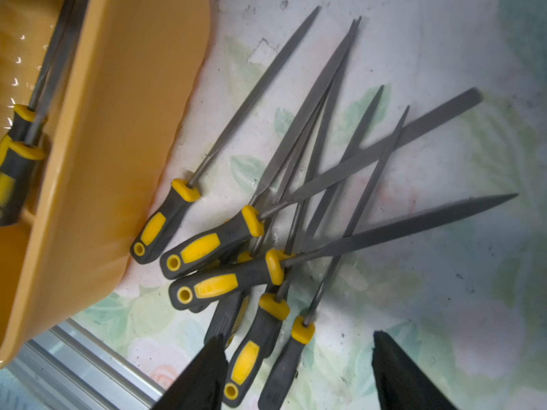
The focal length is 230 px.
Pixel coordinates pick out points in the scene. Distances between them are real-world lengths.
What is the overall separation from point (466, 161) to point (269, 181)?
0.327ft

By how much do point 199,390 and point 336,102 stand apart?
128 mm

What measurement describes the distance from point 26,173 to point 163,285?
12.3 centimetres

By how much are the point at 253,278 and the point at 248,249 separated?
22 mm

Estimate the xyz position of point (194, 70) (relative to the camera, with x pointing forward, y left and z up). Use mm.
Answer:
(133, 43, 69)

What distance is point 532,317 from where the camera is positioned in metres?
0.100

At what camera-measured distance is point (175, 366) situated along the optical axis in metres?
0.172

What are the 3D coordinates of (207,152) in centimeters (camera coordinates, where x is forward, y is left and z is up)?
(14.8, 4.0, 3.0)

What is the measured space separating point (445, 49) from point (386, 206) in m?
0.073

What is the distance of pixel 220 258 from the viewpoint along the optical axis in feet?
0.447

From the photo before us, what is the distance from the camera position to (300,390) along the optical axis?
5.60 inches

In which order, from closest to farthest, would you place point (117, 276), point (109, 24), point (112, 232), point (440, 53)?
1. point (109, 24)
2. point (440, 53)
3. point (112, 232)
4. point (117, 276)

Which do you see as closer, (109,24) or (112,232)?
(109,24)

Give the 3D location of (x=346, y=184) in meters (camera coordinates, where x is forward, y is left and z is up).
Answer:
(0.123, -0.040, 0.010)

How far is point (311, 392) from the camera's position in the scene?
0.459 ft

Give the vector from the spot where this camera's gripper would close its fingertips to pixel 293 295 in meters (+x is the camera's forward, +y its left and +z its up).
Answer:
(0.044, -0.005, 0.002)

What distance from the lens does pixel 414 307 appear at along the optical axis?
11.7 centimetres

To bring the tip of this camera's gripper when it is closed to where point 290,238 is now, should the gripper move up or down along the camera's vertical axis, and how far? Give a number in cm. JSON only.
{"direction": "up", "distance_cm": 3.5}

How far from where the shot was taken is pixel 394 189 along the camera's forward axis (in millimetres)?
116

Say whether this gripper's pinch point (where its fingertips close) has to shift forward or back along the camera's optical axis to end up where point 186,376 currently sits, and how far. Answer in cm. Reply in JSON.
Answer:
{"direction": "back", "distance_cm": 2.1}

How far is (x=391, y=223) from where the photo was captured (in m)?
0.117

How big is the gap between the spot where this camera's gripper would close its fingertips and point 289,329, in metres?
0.052

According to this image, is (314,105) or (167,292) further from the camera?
(167,292)

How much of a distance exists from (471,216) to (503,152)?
0.030 m

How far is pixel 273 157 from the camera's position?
0.133 metres

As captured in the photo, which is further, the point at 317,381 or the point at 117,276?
the point at 117,276

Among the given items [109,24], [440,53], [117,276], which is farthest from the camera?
[117,276]
